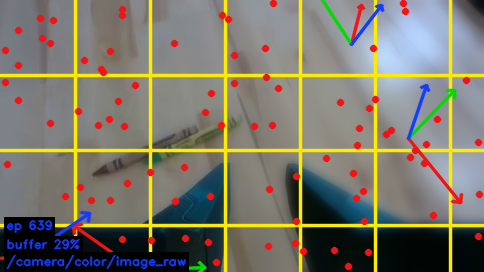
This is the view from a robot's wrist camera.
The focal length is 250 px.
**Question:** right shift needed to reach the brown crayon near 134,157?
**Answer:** No.

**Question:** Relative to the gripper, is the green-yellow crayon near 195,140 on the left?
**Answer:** Yes.

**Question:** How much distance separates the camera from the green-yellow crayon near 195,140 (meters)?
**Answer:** 0.220

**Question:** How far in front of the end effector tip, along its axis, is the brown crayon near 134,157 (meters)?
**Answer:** 0.093

